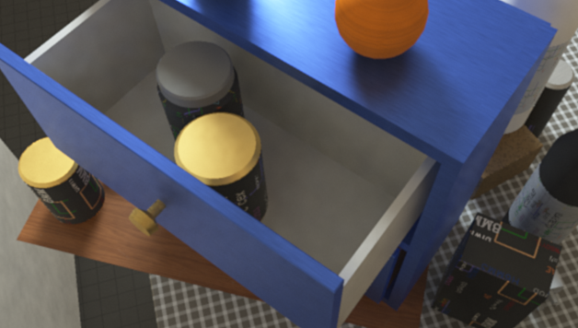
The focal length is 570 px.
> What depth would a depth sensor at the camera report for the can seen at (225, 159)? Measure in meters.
0.481
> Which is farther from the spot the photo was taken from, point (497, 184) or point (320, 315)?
point (497, 184)
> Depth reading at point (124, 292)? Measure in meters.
1.565
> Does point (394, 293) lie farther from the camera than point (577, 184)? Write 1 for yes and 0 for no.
1
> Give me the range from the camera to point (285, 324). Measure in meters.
0.704
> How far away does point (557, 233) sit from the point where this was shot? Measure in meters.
0.668
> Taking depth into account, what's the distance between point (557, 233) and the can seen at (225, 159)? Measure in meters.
0.425
